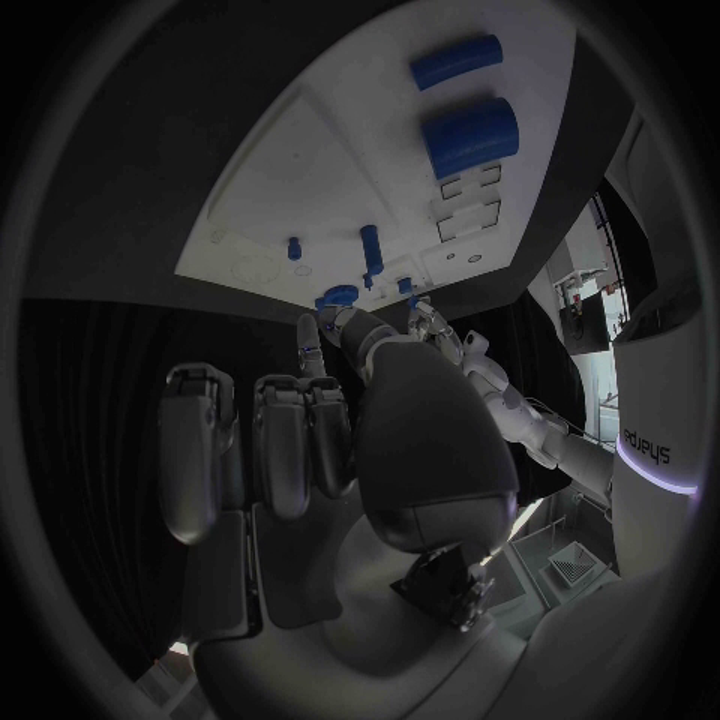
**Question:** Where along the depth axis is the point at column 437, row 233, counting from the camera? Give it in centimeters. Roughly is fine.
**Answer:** 22 centimeters

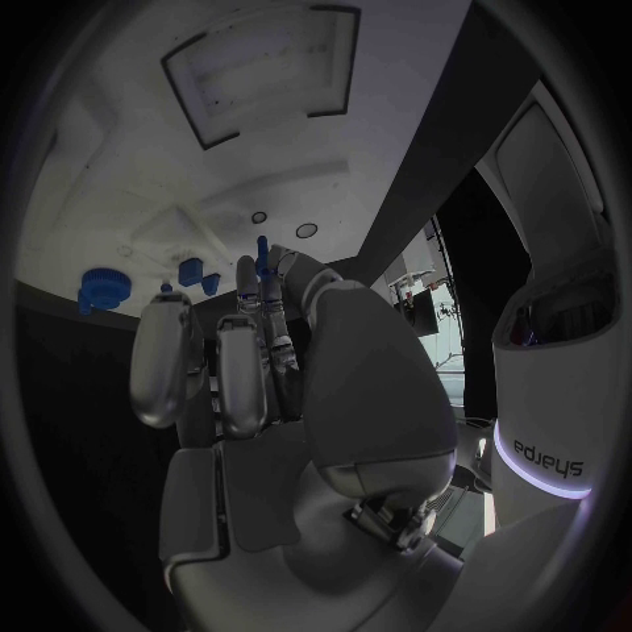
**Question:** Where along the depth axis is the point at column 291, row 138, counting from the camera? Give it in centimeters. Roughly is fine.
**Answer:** 8 centimeters

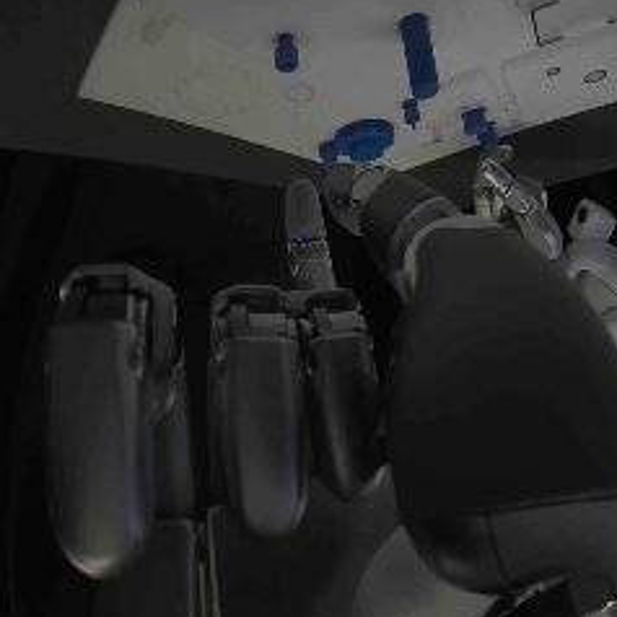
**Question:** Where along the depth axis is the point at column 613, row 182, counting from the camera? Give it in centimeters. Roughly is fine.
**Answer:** 100 centimeters

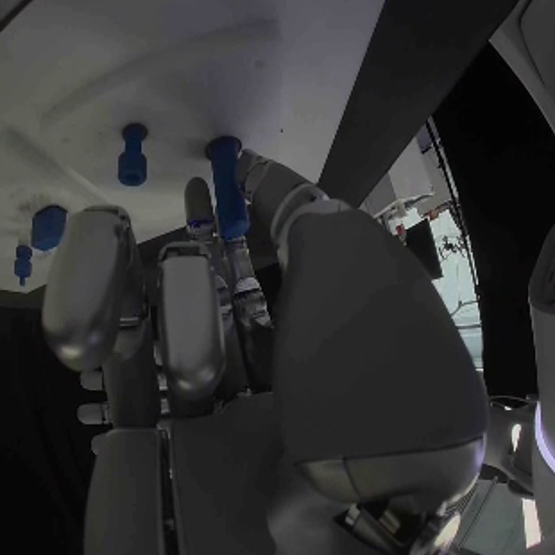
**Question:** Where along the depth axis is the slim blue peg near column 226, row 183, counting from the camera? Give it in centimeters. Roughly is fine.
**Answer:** 12 centimeters

